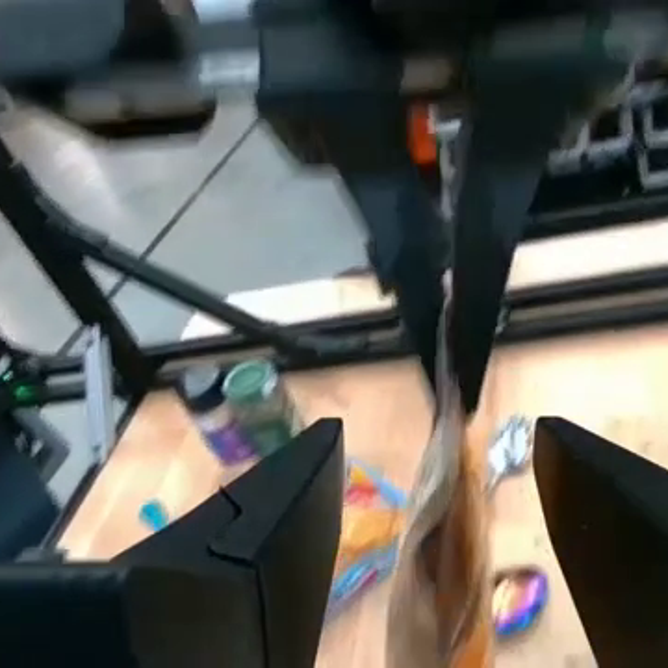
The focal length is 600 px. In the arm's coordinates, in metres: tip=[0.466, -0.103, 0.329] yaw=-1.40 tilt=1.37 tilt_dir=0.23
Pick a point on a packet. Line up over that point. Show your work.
Packet: pixel (440, 603)
Where the gripper would land: (447, 475)
Error right in the picture ≈ -0.007 m
Error up in the picture ≈ -0.015 m
Picture right, in the arm's axes = (cos(yaw), sin(yaw)) = (cos(-1.40), sin(-1.40)) = (0.170, -0.985)
Picture up, in the arm's axes = (-sin(yaw), cos(yaw)) = (0.985, 0.170)
Move = error right × picture right + error up × picture up = -0.007 × (0.170, -0.985) + (-0.015) × (0.985, 0.170) = (-0.016, 0.004) m
New position = tip + move = (0.466, -0.103) + (-0.016, 0.004) = (0.450, -0.099) m
Distance to move = √((-0.016)² + 0.004²) = 0.016 m
Lined up to begin with (within 0.02 m)? 0.016 < 0.02, so yes
